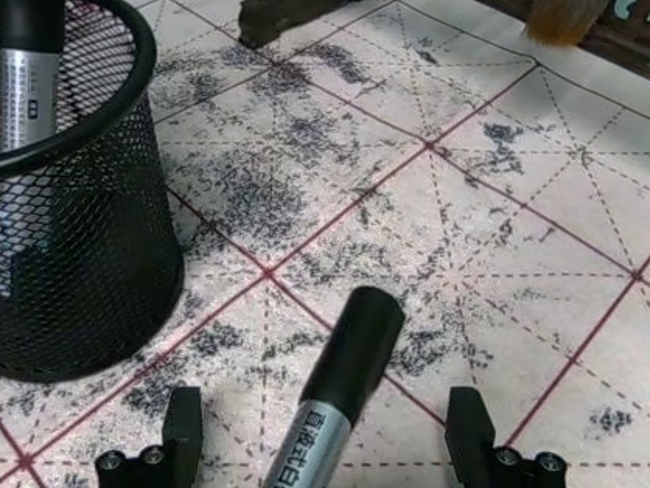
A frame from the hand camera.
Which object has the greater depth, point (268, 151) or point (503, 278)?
point (268, 151)
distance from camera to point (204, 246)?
about 236 millimetres
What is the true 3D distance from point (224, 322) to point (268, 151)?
about 89 millimetres
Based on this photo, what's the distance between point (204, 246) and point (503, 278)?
about 114 millimetres
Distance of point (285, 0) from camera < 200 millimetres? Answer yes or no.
no
